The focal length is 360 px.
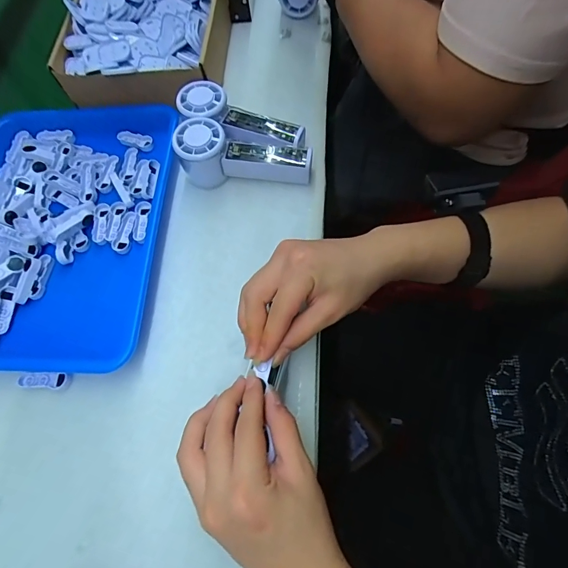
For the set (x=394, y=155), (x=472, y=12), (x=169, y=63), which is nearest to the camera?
(x=472, y=12)

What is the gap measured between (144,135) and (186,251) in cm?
17.9

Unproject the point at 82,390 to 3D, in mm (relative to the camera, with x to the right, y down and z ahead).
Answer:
(-199, 105, 361)

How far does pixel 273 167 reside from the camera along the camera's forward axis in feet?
1.350

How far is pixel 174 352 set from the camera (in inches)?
14.50

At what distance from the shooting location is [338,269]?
0.287 m

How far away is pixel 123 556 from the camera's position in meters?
0.301

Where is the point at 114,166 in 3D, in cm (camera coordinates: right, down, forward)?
(-21.4, -14.9, 46.0)

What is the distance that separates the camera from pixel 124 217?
0.426 meters

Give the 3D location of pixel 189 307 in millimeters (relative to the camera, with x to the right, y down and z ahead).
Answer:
(-99, 24, 385)

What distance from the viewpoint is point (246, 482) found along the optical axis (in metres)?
0.229

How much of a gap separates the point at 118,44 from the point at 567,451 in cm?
61.8

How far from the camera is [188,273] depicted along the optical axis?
1.323 feet

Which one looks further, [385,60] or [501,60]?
[385,60]

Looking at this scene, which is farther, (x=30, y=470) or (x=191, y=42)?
(x=191, y=42)

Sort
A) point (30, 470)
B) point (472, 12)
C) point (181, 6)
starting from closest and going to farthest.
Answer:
1. point (472, 12)
2. point (30, 470)
3. point (181, 6)

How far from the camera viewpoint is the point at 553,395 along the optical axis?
0.295 metres

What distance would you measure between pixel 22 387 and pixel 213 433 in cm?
23.0

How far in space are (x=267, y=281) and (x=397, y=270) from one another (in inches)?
4.45

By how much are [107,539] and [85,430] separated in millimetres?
95

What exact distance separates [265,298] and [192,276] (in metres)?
0.135

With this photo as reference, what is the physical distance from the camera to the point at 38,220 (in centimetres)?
42.9

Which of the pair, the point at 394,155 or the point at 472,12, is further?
the point at 394,155
